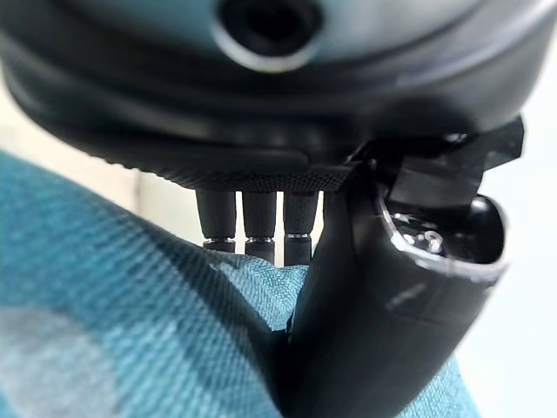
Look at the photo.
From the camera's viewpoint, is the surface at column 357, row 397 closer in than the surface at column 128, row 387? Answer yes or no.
no
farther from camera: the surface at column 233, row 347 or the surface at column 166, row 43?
Farther: the surface at column 233, row 347
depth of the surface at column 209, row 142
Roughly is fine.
That's 6 cm.
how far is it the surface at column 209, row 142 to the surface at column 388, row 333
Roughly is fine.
6 cm or so.
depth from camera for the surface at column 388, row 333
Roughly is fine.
Around 6 cm.
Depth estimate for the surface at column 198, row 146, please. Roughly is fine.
6 cm or so.
